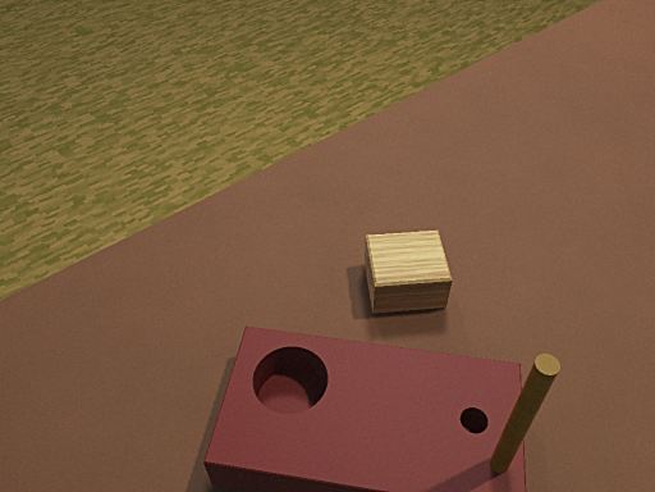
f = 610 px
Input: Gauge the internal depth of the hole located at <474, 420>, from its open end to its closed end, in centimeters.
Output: ~1 centimeter.
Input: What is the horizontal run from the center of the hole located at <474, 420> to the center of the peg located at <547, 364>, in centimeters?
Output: ~2 centimeters.
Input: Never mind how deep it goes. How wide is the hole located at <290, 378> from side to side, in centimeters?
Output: ~3 centimeters.
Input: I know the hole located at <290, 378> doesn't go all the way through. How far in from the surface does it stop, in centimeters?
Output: ~2 centimeters.
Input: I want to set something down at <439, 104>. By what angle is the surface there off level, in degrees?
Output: ~0 deg.
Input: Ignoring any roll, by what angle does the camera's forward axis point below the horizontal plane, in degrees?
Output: ~48 deg.
